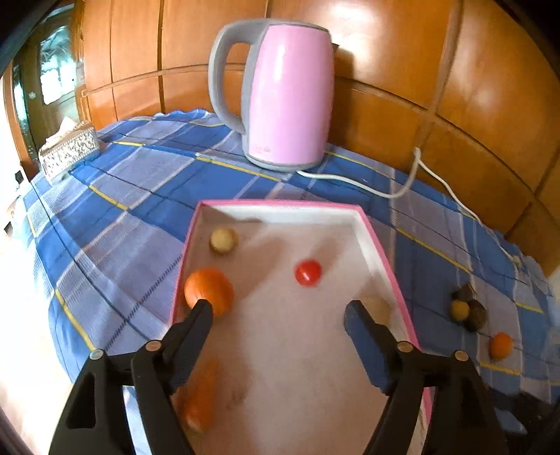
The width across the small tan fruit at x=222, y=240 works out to 2.6 cm.
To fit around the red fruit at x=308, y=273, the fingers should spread 2.5 cm.
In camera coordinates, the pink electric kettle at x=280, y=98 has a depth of 24.3 cm.
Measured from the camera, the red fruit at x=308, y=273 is 18.5 cm away.
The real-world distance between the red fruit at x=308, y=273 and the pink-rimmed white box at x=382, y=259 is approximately 7.7 cm.
